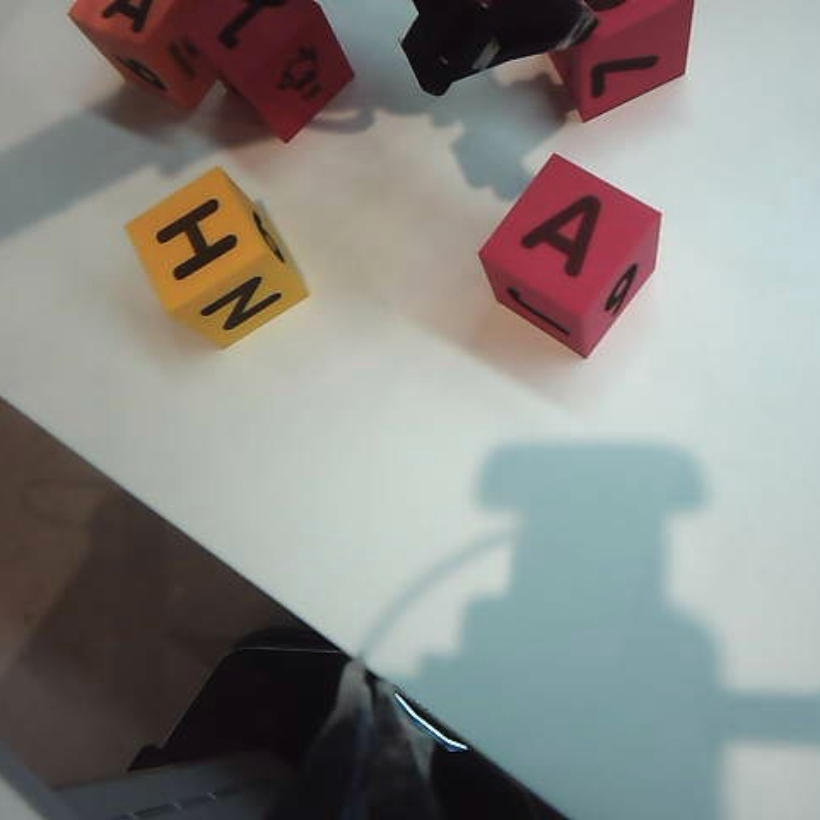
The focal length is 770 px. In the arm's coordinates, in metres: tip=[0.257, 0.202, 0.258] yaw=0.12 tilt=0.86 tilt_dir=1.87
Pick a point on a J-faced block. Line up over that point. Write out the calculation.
J-faced block: pixel (571, 253)
Going straight down, the gripper lands at: (542, 665)
Gap right in the picture ≈ 0.020 m
Gap up in the picture ≈ 0.151 m
Picture right, in the arm's axes = (cos(yaw), sin(yaw)) = (cos(0.12), sin(0.12)) = (0.993, 0.120)
Picture up, in the arm's axes = (-sin(yaw), cos(yaw)) = (-0.120, 0.993)
Move = gap right · picture right + gap up · picture up = 0.020 · (0.993, 0.120) + 0.151 · (-0.120, 0.993) = (0.002, 0.152) m
New position = tip + move = (0.257, 0.202) + (0.002, 0.152) = (0.259, 0.354) m
Distance to move = √(0.002² + 0.152²) = 0.152 m
Already lined up (within 0.02 m)? 0.152 ≥ 0.02, so no
